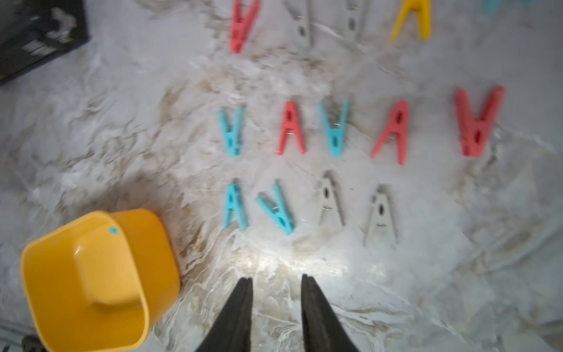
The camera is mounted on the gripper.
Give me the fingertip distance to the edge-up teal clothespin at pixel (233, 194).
6.3 in
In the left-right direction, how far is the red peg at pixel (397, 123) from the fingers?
right: 4.4 in
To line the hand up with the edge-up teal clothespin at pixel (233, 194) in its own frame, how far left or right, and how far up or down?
left: 2.2 in, then down: 1.6 in
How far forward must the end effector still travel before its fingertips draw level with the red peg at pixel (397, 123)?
5.0 in
